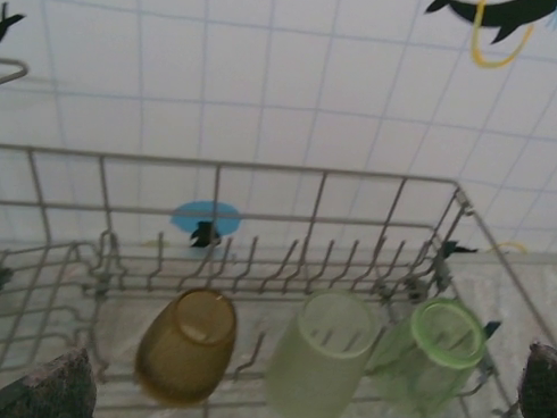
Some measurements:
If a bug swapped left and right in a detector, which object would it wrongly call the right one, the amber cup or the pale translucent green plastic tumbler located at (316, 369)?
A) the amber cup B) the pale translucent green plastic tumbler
A)
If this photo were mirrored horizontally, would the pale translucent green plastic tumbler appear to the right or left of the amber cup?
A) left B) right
A)
